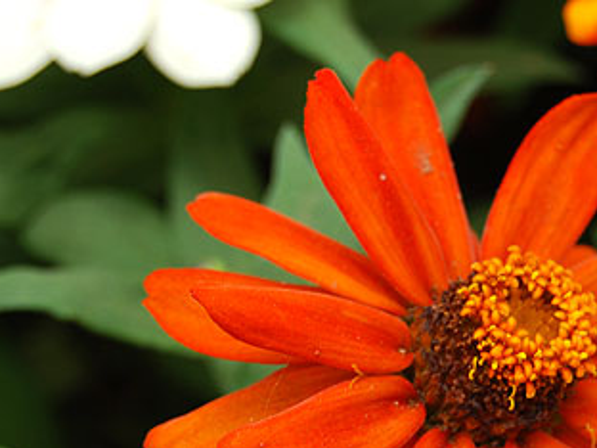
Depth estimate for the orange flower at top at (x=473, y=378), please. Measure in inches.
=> It's roughly 6.7 inches from the lens.
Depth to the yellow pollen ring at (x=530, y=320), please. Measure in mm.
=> It's 174 millimeters away.
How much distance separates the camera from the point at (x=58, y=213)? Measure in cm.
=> I'd say 23.5 centimeters.
